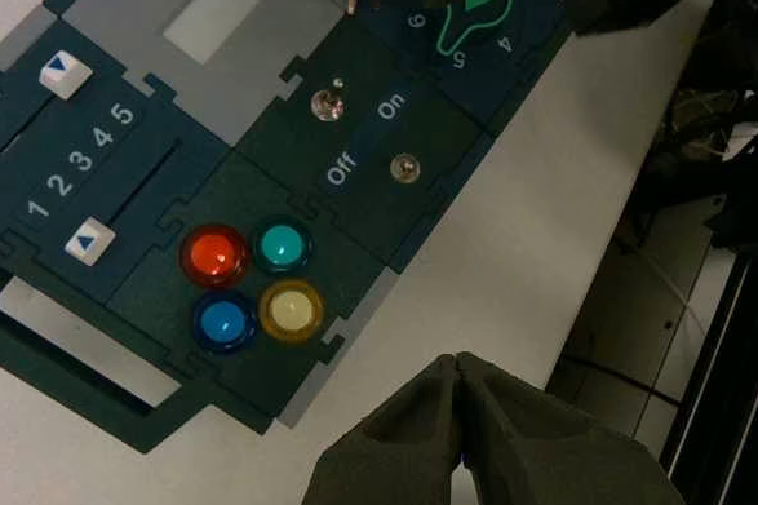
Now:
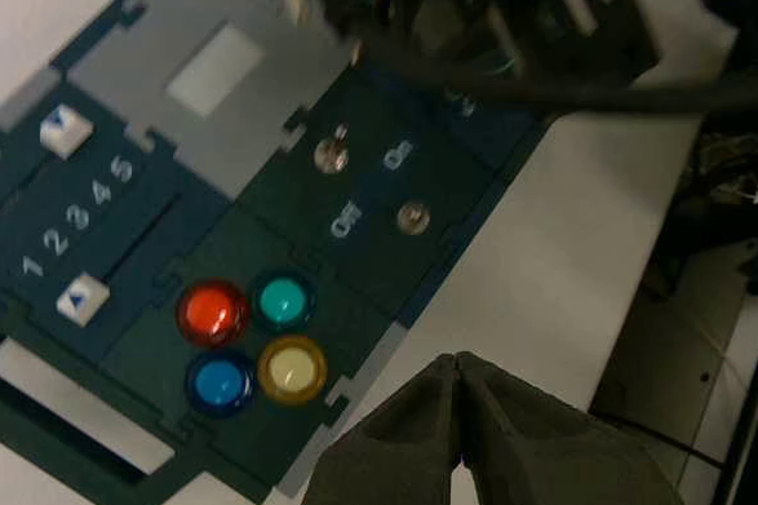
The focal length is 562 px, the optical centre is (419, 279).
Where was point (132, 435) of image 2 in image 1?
[132, 373]
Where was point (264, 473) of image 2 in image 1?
[265, 405]
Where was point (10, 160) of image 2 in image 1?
[11, 102]
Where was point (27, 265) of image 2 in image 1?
[32, 207]
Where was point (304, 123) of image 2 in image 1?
[300, 73]
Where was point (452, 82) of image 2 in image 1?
moved
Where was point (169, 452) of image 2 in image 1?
[176, 386]
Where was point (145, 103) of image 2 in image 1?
[142, 49]
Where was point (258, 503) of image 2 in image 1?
[261, 432]
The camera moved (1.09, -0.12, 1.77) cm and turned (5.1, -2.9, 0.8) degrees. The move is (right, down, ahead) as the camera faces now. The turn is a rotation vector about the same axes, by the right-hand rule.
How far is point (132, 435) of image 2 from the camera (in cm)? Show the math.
Same point in image 1: (132, 373)
Lens distortion: small
Corrected for the turn = (132, 373) rotated by (-5.1, 2.9, -0.8) degrees = (164, 426)
Shift in x = 164 − 132 = 32 px
Pixels from centre = 164 − 419 = -255 px
Depth = (focal length × move right − pixels from centre × move ahead) / shift = (562 × 1.09 − (-255) × 1.77) / 32 = (612.58 − (-451.35)) / 32 = 1063.93 / 32 = 33.2 cm
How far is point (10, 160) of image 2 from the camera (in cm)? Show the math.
Same point in image 1: (11, 102)
Lens distortion: small
Corrected for the turn = (11, 102) rotated by (-5.1, 2.9, -0.8) degrees = (59, 166)
Shift in x = 59 − 10 = 49 px
Pixels from centre = 59 − 419 = -360 px
Depth = (focal length × move right − pixels from centre × move ahead) / shift = (562 × 1.09 − (-360) × 1.77) / 49 = (612.58 − (-637.2)) / 49 = 1249.78 / 49 = 25.5 cm
